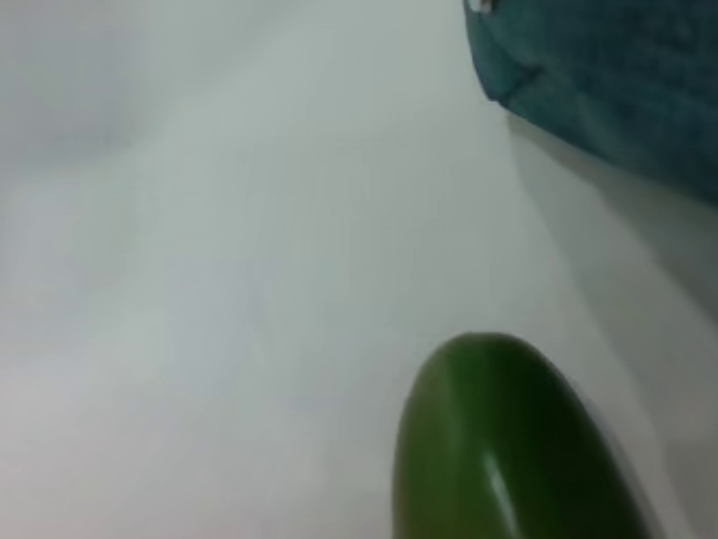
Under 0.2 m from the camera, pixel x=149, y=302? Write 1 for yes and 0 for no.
0

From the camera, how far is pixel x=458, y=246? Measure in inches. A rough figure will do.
Close to 11 in.

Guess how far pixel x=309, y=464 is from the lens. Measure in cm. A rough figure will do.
About 27 cm from the camera.

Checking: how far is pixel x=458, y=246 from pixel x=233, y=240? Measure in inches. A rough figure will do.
About 2 in.

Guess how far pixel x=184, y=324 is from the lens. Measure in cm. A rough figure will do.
It's roughly 28 cm from the lens.

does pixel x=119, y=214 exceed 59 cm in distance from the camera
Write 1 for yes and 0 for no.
0

